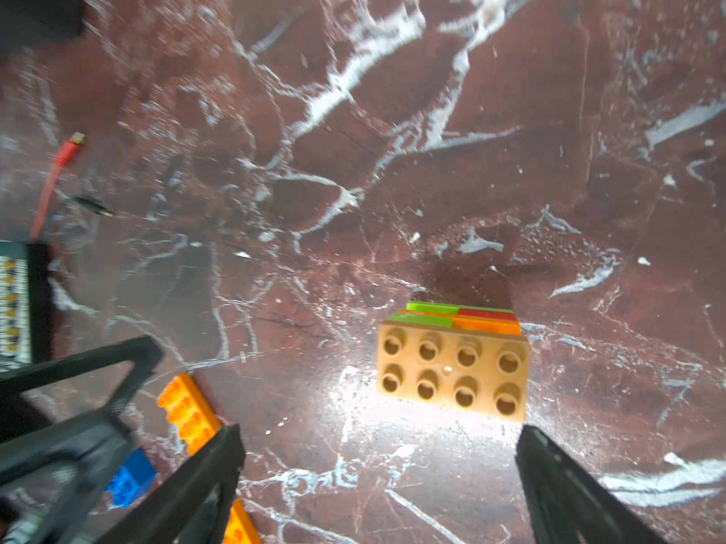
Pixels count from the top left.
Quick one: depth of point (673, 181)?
approximately 15.0 cm
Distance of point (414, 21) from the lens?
approximately 19.1 cm
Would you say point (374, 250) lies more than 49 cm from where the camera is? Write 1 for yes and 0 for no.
0
